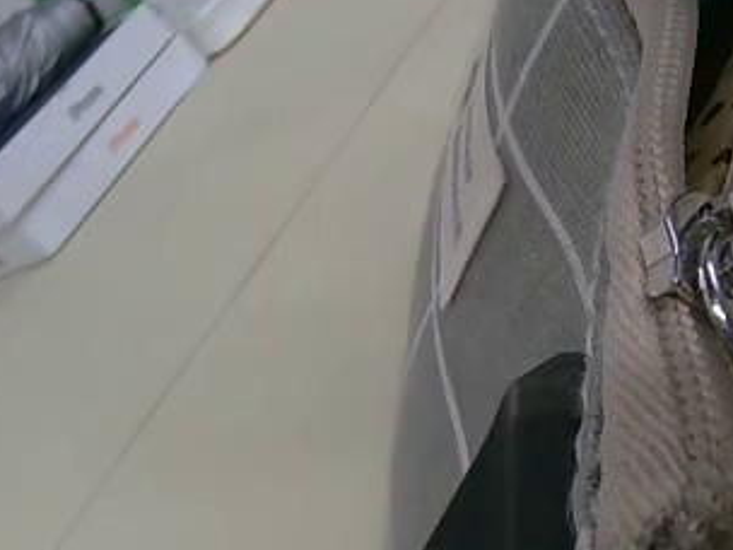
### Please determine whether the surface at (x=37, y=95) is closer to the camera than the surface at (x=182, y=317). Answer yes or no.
No

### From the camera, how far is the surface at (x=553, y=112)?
About 12.1 cm

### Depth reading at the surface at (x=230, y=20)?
About 60.6 cm

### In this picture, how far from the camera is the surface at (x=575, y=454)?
About 6.9 cm

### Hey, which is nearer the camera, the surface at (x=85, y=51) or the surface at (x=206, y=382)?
The surface at (x=206, y=382)

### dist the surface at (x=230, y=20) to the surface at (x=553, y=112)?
About 51.4 cm

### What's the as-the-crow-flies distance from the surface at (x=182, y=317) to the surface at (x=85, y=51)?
About 30.8 cm

